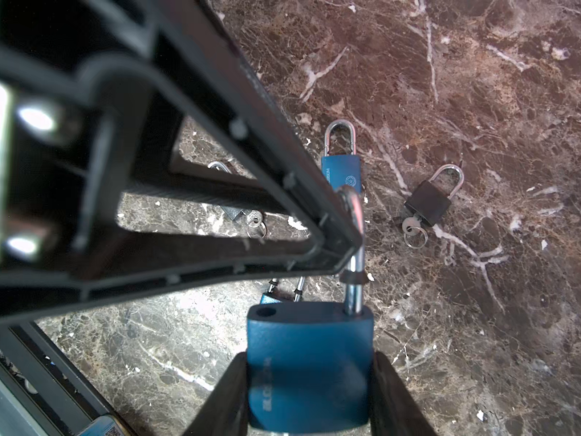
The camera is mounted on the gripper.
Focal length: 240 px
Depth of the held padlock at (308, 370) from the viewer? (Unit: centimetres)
7.7

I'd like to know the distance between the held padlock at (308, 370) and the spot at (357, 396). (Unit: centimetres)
1.9

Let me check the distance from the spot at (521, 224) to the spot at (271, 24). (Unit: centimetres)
31.5

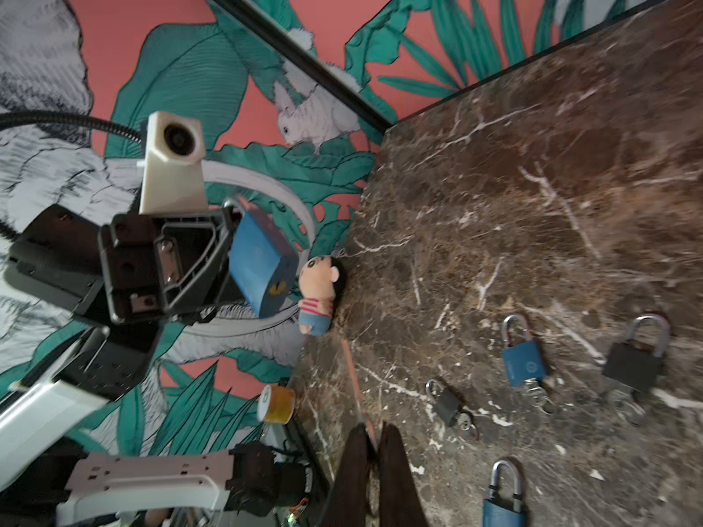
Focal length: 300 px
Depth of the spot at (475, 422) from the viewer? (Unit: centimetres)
31.9

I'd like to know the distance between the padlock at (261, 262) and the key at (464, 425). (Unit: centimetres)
29.7

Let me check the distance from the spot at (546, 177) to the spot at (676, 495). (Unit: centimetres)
30.0

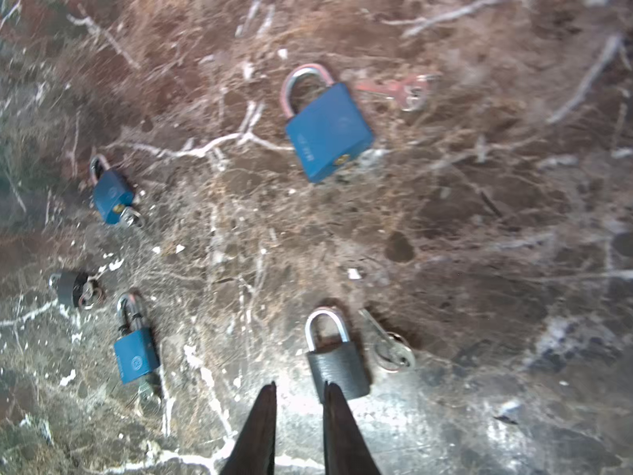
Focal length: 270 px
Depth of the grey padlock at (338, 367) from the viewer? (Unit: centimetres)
15.3

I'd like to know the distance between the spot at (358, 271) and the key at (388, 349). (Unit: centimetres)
4.5

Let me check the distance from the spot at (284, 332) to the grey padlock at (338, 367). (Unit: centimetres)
4.5

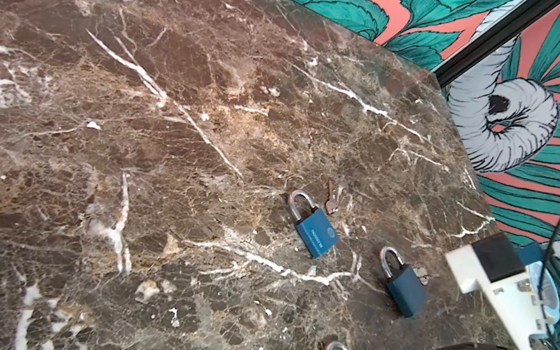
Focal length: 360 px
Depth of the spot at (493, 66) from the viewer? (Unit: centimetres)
75.9

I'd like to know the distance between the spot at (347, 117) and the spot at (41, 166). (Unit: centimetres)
36.4

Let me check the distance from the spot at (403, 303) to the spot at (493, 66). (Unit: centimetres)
57.7

